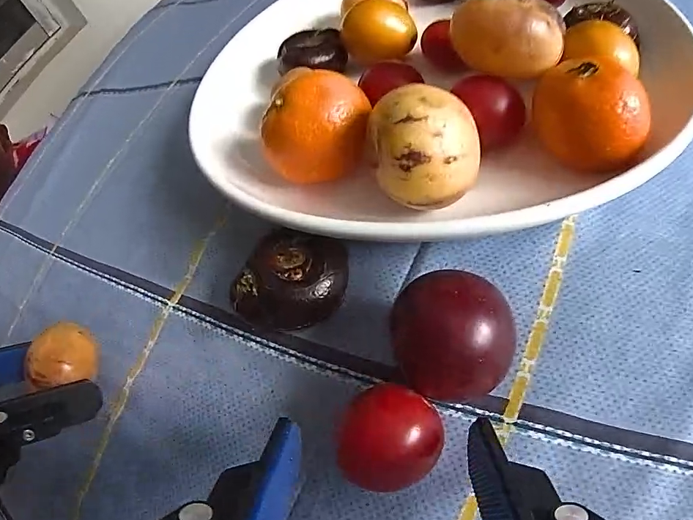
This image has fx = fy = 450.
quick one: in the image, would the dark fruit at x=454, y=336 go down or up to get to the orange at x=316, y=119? Up.
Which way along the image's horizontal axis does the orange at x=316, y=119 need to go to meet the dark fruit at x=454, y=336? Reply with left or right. Right.
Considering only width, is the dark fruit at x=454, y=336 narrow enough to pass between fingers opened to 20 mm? No.
